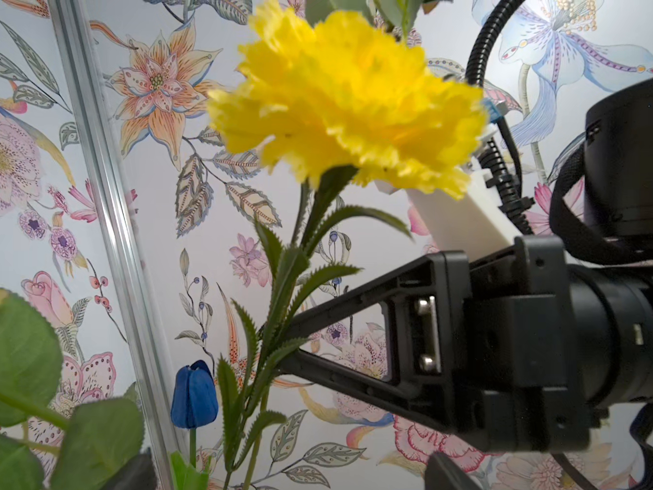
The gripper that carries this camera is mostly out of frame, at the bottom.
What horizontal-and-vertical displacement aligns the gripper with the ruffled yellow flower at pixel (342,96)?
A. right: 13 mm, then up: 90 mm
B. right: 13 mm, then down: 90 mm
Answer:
A. right: 13 mm, then up: 90 mm
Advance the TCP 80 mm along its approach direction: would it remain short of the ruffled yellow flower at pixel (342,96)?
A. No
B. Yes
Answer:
A. No
